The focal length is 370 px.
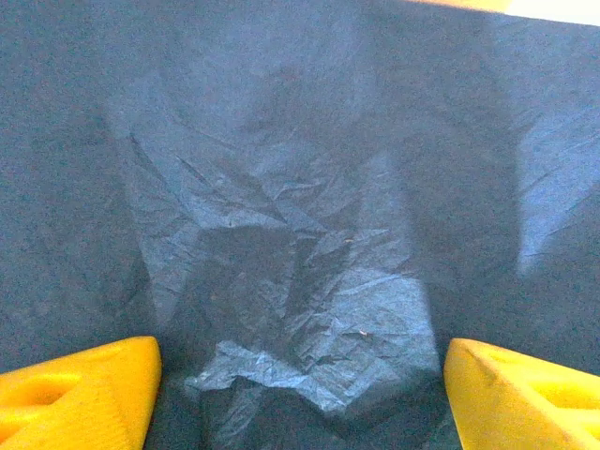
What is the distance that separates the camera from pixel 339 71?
0.11m

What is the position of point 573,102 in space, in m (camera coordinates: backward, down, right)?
(-0.105, -0.035, 0.080)

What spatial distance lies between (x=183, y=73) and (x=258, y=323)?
0.07 meters

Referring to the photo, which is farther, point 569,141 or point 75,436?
point 569,141

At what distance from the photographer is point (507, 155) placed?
0.347 ft

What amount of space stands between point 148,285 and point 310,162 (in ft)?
0.18

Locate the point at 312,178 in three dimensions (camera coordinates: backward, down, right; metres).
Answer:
(-0.102, -0.013, 0.004)

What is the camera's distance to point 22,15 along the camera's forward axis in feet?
0.33

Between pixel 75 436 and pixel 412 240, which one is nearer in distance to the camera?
pixel 75 436

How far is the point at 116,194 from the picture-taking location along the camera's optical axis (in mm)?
103

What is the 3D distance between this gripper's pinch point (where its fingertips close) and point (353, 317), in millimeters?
16

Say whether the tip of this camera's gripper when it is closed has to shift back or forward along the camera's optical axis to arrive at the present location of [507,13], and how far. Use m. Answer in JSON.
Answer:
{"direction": "forward", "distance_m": 0.019}

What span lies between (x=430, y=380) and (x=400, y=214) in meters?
0.04

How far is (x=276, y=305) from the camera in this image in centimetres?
9.4

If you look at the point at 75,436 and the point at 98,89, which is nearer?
the point at 75,436

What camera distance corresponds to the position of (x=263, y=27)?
11.0 centimetres

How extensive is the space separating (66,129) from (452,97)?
0.11 m

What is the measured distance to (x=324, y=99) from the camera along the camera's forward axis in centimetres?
11.0

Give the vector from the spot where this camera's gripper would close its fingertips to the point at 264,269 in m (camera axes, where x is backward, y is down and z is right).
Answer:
(-0.002, -0.022, -0.010)

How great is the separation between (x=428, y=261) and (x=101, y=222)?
90 mm

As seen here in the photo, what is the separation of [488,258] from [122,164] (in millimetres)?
106

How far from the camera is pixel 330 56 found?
110 millimetres

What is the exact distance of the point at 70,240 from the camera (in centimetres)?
9.9

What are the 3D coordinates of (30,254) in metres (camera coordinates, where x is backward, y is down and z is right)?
(-0.096, 0.008, -0.070)

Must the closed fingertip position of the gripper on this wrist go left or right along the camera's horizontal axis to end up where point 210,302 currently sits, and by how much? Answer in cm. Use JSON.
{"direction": "left", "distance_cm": 2.4}
